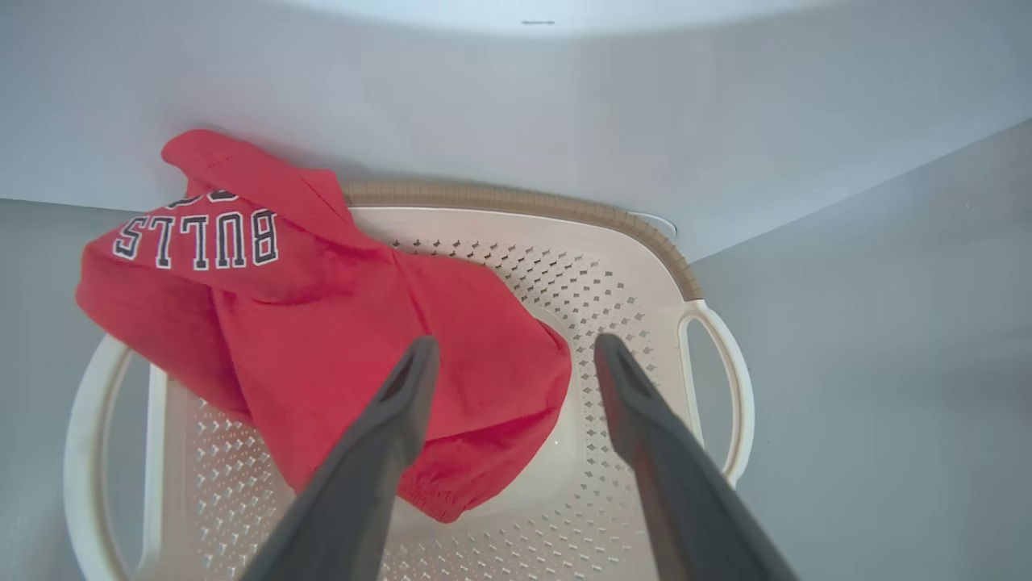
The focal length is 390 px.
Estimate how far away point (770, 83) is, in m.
0.141
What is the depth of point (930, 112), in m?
0.150
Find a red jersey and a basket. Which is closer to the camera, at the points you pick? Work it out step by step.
Red jersey: pixel (322, 339), depth ≈ 21.0 cm
Basket: pixel (564, 211), depth ≈ 23.9 cm
Comparison: 21.0 < 23.9
Closer: red jersey
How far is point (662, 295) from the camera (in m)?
0.259
